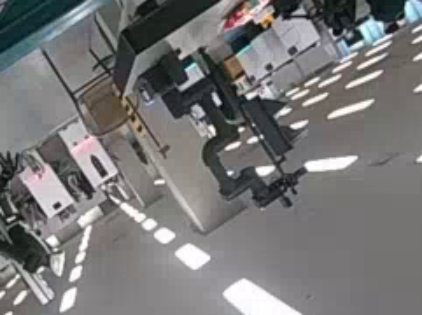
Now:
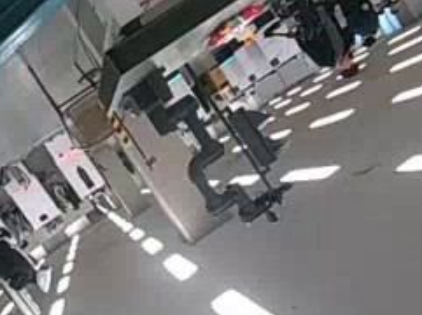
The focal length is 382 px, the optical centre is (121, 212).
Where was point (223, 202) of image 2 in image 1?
[237, 186]
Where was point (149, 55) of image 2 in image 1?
[164, 35]
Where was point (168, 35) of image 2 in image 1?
[183, 16]
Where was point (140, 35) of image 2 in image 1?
[155, 15]
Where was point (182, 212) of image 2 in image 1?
[196, 200]
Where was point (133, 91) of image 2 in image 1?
[148, 74]
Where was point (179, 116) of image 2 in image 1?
[194, 99]
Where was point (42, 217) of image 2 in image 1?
[56, 206]
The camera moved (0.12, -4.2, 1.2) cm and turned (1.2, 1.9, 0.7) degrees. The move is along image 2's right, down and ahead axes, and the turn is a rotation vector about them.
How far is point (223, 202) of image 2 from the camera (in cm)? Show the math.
Match in image 1: (237, 186)
Lens distortion: small
Without the rotation = (237, 186) rotated by (-1.2, -1.9, -0.7) degrees = (223, 193)
Shift in y = 193 - 202 = -9 px, too small to triangulate
Depth by eye ≈ 175.5 cm
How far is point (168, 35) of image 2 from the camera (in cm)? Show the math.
Match in image 1: (183, 16)
Lens distortion: small
Without the rotation = (183, 16) rotated by (-1.2, -1.9, -0.7) degrees = (167, 26)
Shift in y = 26 - 35 = -9 px, too small to triangulate
Depth by eye ≈ 128.8 cm
